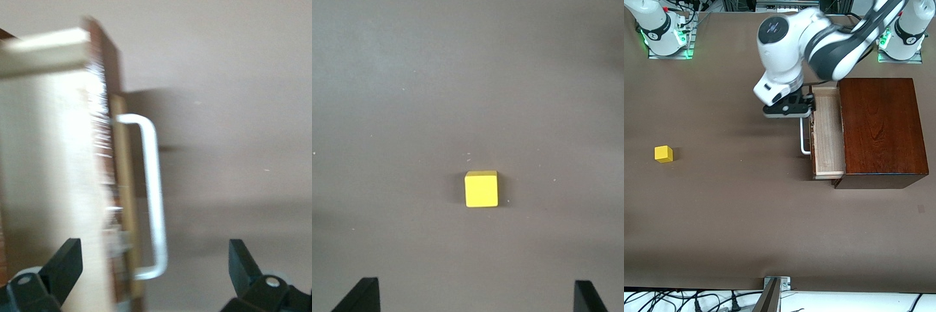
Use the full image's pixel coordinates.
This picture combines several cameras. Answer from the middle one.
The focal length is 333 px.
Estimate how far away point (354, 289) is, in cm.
13.5
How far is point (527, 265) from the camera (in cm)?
58.7
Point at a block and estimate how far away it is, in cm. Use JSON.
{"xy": [481, 188], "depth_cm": 51.4}
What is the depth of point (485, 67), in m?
0.53
